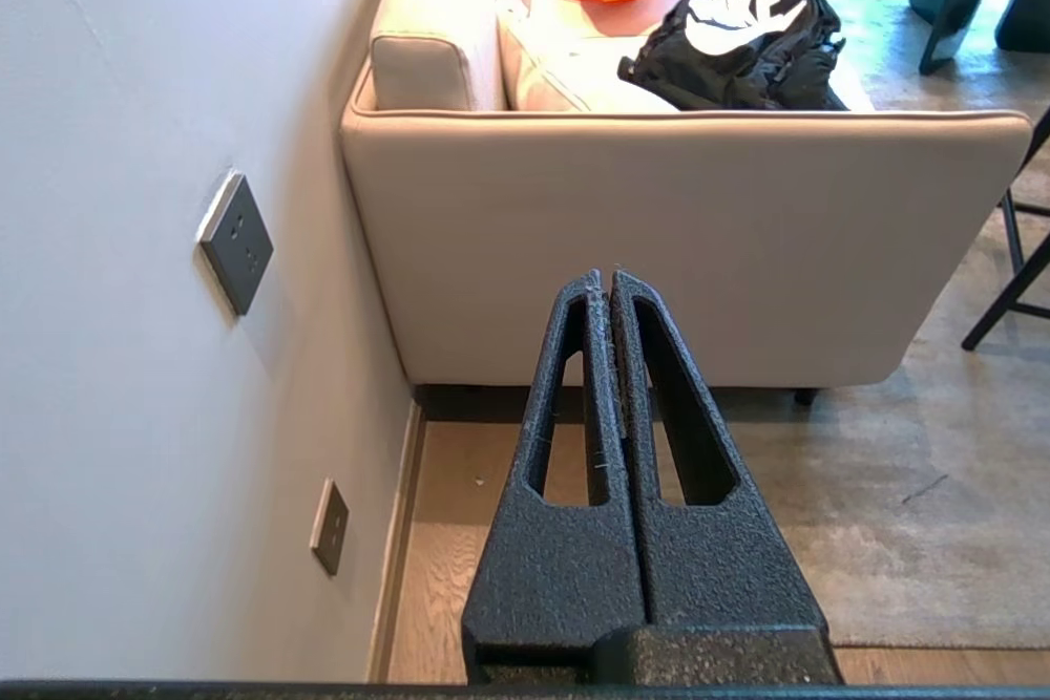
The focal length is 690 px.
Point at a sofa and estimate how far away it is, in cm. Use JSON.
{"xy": [684, 249], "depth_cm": 93.7}
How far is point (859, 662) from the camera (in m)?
1.037
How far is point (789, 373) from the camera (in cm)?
115.2
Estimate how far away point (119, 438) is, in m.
0.412
